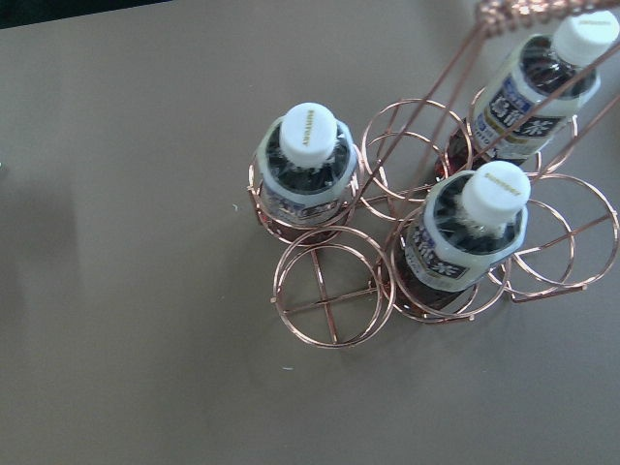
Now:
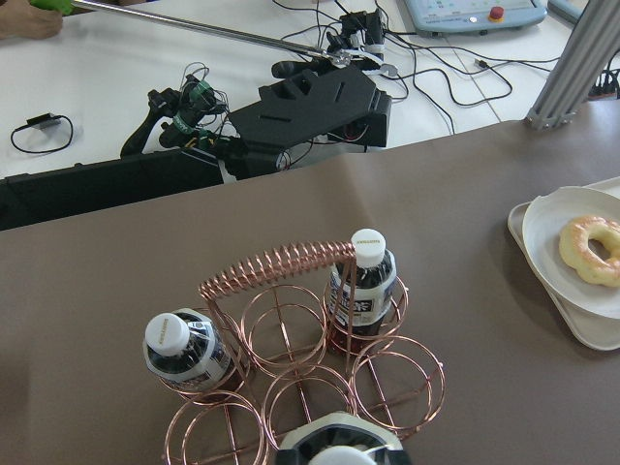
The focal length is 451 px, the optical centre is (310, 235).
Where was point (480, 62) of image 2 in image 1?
out of view
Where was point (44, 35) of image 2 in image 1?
out of view
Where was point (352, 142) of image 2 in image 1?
out of view
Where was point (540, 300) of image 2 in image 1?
out of view
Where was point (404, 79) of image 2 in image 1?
out of view
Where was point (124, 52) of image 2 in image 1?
out of view
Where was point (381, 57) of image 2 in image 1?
out of view
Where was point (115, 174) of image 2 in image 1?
out of view
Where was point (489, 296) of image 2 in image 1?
out of view
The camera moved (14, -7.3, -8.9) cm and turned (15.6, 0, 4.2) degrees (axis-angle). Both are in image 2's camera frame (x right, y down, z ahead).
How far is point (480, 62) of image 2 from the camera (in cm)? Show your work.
Same point in image 1: out of view, so can't triangulate
Depth by eye ~ 96.4 cm
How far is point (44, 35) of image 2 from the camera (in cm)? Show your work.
Same point in image 1: out of view, so can't triangulate
Depth by eye ~ 101.8 cm
